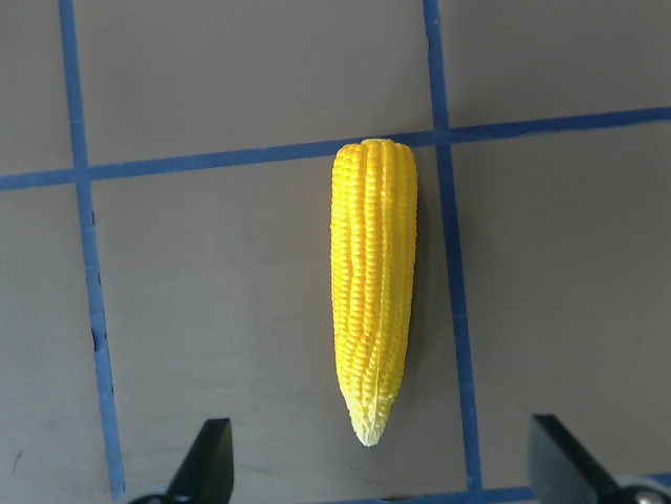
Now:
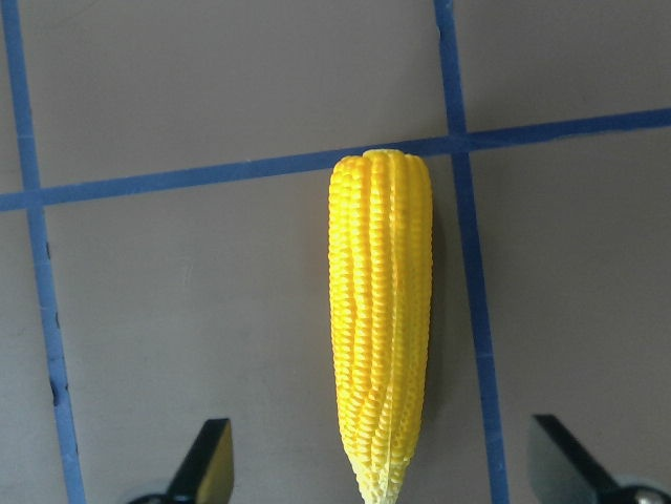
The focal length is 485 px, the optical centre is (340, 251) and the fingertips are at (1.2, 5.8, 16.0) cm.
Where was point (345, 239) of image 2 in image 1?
[344, 211]
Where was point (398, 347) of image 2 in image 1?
[386, 300]
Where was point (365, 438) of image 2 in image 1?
[357, 376]
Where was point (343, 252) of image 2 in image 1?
[342, 222]
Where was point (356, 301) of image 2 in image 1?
[352, 262]
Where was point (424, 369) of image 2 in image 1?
[407, 321]
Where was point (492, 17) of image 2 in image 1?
[472, 32]
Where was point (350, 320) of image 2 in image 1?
[347, 278]
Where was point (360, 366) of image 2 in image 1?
[354, 316]
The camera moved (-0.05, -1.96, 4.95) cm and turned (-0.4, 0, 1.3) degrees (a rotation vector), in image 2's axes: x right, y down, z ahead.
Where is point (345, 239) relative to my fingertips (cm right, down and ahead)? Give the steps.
Same point in image 1: (344, 211)
Lens distortion: small
With the camera's turn undone = (344, 211) rotated by (0.4, 0, -1.3) degrees = (343, 208)
Shift in y = 208 − 239 = -31 px
Pixels from centre = 208 − 251 = -43 px
Depth = (focal length × move down − pixels from centre × move ahead) ÷ shift = (485 × (-1.96) − (-43) × 4.95) ÷ (-31) = (-950.6 − (-212.85)) ÷ (-31) = -737.75 ÷ (-31) = 23.8 cm
Right of the camera = (x − centre x) × depth ÷ focal length = (345 − 340) × 23.8 ÷ 485 = 0.2 cm
Down from the camera = (y − centre y) × depth ÷ focal length = (239 − 251) × 23.8 ÷ 485 = -0.6 cm
From the fingertips = (right, down, depth) − fingertips = (0.2, -0.6, 23.8) − (1.2, 5.8, 16.0) = (-1.0, -6.4, 7.8) cm
Is that point where the fingertips would close? no
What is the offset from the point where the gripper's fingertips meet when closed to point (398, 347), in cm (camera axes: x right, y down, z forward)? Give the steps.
Same point in image 1: (386, 300)
Lens distortion: small
With the camera's turn undone = (386, 300) rotated by (0.4, 0, -1.3) degrees = (387, 296)
Shift in y = 296 − 347 = -51 px
Pixels from centre = 296 − 251 = 45 px
Depth = (focal length × move down − pixels from centre × move ahead) ÷ shift = (485 × (-1.96) − 45 × 4.95) ÷ (-51) = (-950.6 − 222.75) ÷ (-51) = -1173.35 ÷ (-51) = 23.0 cm
Right of the camera = (x − centre x) × depth ÷ focal length = (398 − 340) × 23.0 ÷ 485 = 2.8 cm
Down from the camera = (y − centre y) × depth ÷ focal length = (347 − 251) × 23.0 ÷ 485 = 4.6 cm
From the fingertips = (right, down, depth) − fingertips = (2.8, 4.6, 23.0) − (1.2, 5.8, 16.0) = (1.6, -1.2, 7.0) cm
Is that point where the fingertips would close? no
